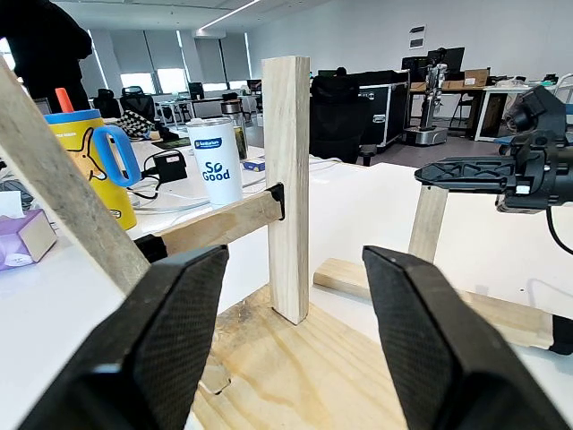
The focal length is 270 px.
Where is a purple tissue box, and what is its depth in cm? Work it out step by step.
Location: (27, 237)
Edge pixels: (21, 217), (30, 263)
Size in pixels = sqrt((30 - 21)^2 + (263 - 217)^2) = 47 px
Real size ≈ 7.3 cm
Depth = focal length * real size / size in pixels = 270 * 7.3 / 47 = 41.9 cm
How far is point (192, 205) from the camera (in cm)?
59.2
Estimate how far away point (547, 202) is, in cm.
21.6
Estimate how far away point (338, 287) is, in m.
0.313
